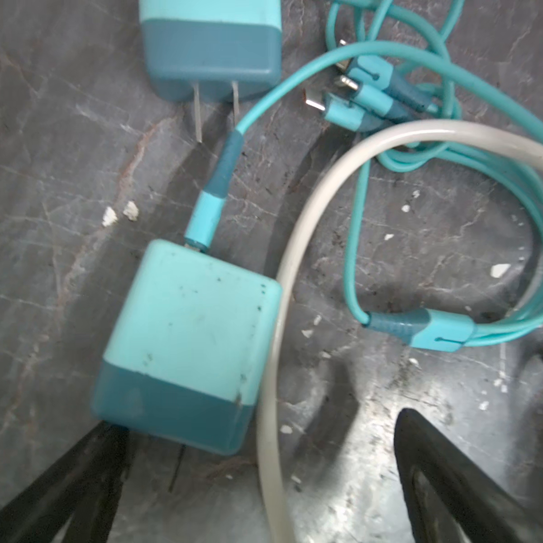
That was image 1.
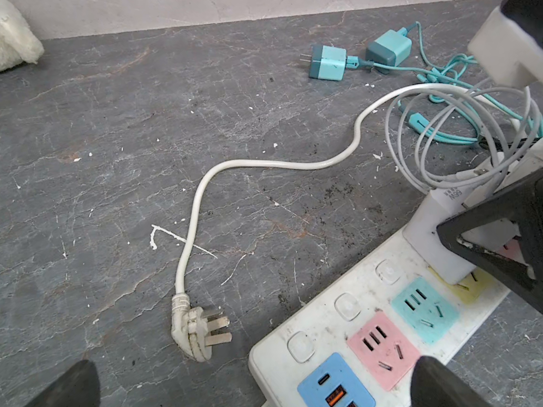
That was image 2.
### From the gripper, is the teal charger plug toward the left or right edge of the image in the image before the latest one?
left

